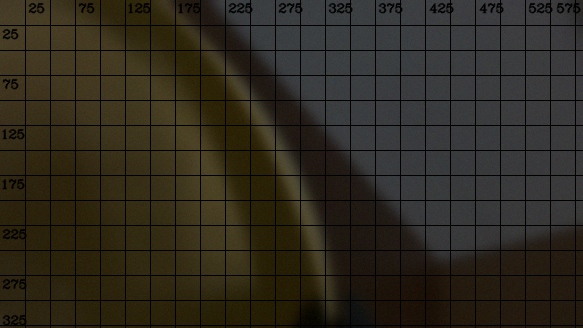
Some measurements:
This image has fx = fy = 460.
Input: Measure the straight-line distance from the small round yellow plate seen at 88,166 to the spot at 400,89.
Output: 22.0 inches
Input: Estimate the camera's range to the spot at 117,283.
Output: 5.5 inches
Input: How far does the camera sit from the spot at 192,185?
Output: 4.8 inches
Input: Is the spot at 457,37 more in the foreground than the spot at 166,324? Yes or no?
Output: No
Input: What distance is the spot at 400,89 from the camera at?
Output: 25.2 inches
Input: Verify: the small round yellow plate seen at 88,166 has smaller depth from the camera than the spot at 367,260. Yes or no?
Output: Yes
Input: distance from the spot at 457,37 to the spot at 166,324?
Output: 21.6 inches
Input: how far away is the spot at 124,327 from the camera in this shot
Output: 5.5 inches
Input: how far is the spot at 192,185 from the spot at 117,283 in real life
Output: 1.7 inches
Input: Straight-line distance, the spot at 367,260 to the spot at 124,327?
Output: 22.6 inches
